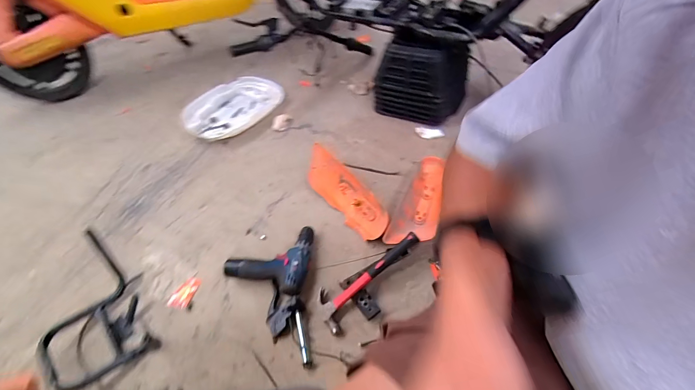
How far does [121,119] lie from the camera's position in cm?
119.8

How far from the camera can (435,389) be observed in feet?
0.59

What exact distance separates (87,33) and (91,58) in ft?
0.69

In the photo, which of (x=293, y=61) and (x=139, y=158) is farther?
(x=293, y=61)

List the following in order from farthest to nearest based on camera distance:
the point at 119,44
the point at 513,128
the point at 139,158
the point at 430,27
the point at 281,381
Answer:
the point at 119,44
the point at 139,158
the point at 430,27
the point at 281,381
the point at 513,128

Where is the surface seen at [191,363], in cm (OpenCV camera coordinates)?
(-32.2, 34.9, 67.9)

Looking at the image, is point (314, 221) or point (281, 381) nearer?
point (281, 381)

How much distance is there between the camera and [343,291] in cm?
74.0

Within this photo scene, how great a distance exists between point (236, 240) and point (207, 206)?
0.16 meters

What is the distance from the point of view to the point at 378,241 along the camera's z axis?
80.7 centimetres

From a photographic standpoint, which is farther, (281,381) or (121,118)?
(121,118)

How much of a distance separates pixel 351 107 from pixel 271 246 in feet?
1.99

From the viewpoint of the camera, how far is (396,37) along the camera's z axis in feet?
3.25

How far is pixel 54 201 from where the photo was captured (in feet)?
3.25

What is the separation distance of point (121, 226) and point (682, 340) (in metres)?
1.10

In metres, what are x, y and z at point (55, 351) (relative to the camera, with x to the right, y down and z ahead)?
(-0.606, 0.326, 0.680)

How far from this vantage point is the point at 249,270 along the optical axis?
0.74m

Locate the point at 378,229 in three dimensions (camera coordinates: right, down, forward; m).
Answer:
(0.078, 0.087, 0.813)

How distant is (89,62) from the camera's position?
1325 mm

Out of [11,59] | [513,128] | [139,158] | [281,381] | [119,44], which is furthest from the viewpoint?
[119,44]

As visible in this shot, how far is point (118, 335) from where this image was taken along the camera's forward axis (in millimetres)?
717

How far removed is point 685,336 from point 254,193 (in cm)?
90.5

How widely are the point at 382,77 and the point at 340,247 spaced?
0.56m
